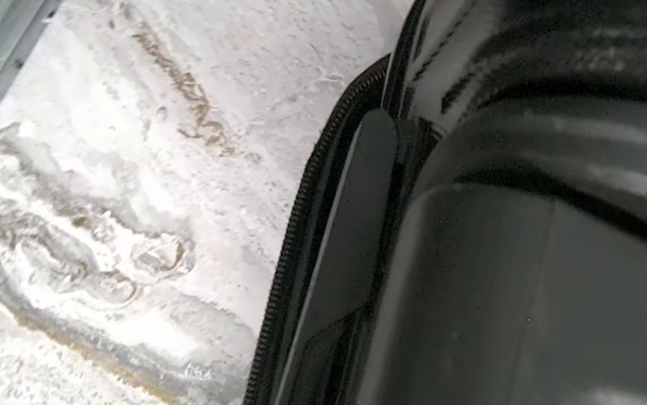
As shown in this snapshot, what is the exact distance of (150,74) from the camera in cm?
29.4

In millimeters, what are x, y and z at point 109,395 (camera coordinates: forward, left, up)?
(255, 97, -84)

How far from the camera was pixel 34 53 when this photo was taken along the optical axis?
0.956 ft

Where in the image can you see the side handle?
[473,375]

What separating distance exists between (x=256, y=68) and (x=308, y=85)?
0.027 metres

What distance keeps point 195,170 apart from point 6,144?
83 millimetres

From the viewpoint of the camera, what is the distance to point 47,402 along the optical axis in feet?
0.829

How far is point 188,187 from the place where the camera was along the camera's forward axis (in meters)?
0.282

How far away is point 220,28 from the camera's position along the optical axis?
30.2cm

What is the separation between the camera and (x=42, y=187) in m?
0.276

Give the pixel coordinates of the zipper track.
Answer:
(267, 330)

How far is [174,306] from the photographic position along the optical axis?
0.268 m

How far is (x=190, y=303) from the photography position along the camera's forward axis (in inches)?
10.56

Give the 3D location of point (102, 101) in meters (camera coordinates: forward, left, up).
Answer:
(0.288, 0.103, 0.042)

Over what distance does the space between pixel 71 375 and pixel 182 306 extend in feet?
0.181
